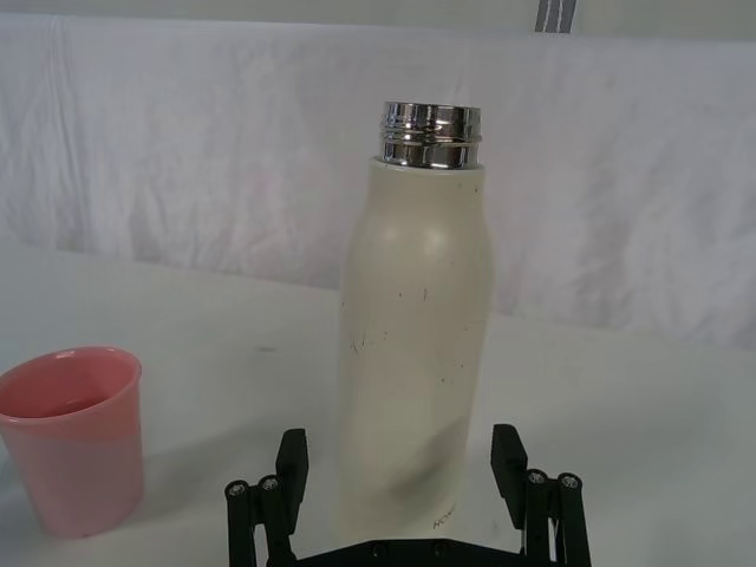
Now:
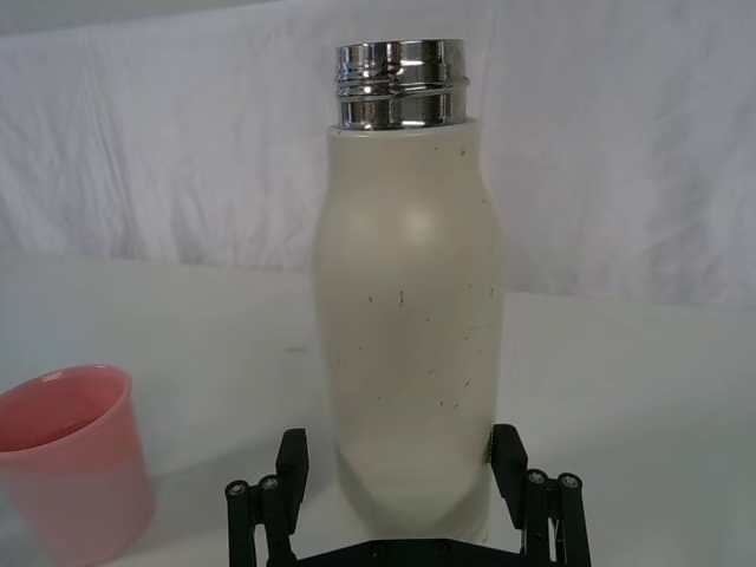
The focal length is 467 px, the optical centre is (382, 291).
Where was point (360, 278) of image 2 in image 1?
[391, 278]
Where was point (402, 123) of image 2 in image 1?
[431, 164]
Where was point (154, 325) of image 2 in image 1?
[118, 319]
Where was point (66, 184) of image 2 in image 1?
[15, 170]
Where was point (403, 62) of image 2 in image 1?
[438, 120]
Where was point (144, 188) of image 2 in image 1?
[104, 182]
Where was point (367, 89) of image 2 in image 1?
[408, 136]
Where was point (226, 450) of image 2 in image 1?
[208, 436]
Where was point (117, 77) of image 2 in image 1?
[88, 70]
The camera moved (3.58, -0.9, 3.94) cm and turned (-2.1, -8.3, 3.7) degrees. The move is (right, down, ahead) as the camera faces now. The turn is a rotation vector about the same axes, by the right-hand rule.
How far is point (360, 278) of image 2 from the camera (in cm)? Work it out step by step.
Match in image 1: (391, 278)
Lens distortion: small
With the camera's turn undone = (391, 278) rotated by (2.1, 8.3, -3.7) degrees = (458, 258)
Shift in x = 458 - 360 = 98 px
Pixels from centre = 458 - 382 = 76 px
Depth = (focal length * move right - pixels from centre * move ahead) / shift = (467 * 3.58 - 76 * 3.94) / 98 = (1671.86 - 299.44) / 98 = 1372.42 / 98 = 14.0 cm
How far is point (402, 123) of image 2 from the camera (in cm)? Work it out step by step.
Match in image 1: (431, 164)
Lens distortion: small
With the camera's turn undone = (431, 164) rotated by (2.1, 8.3, -3.7) degrees = (493, 137)
Shift in x = 493 - 402 = 91 px
Pixels from centre = 493 - 382 = 111 px
Depth = (focal length * move right - pixels from centre * move ahead) / shift = (467 * 3.58 - 111 * 3.94) / 91 = (1671.86 - 437.34) / 91 = 1234.52 / 91 = 13.6 cm
